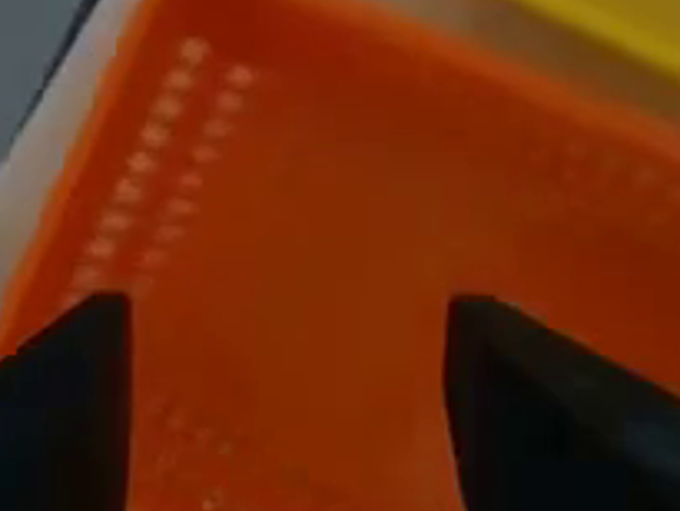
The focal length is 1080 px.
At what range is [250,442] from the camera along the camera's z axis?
0.277 m

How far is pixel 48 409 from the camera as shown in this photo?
77 mm

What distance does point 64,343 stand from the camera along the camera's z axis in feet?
0.298

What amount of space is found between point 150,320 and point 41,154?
17.2 cm

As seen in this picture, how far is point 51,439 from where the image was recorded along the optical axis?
7.3 centimetres

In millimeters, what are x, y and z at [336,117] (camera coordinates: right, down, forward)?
(-2, -34, 266)

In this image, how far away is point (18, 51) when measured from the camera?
1284mm

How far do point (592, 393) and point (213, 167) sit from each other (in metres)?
0.191

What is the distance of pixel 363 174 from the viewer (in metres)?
0.268

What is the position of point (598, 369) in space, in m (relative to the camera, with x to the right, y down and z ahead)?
(0.021, 0.009, 0.092)

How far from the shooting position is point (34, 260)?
8.76 inches

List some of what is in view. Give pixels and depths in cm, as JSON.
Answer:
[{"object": "orange basket", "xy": [353, 290], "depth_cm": 27.1}]

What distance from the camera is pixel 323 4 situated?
8.01 inches
